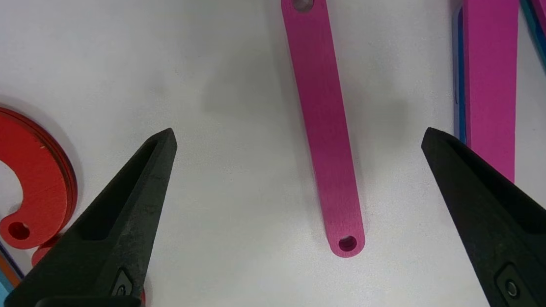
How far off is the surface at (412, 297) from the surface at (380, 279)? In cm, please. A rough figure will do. A straight line from the surface at (380, 279) to the surface at (412, 297) would be 2 cm long.
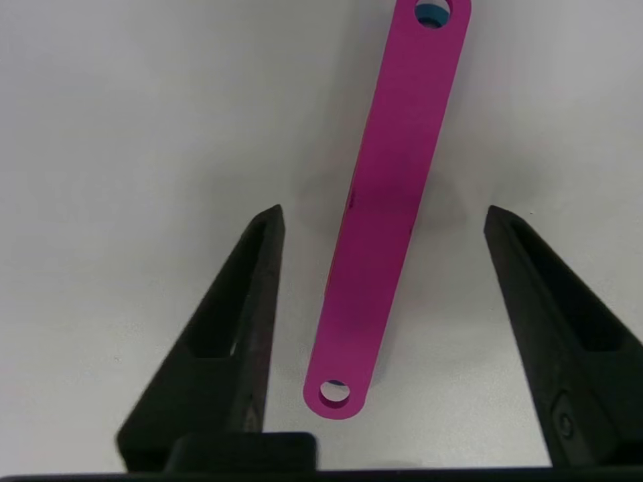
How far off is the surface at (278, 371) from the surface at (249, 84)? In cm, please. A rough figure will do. A straight line from the surface at (249, 84) to the surface at (278, 371) would be 9 cm long.
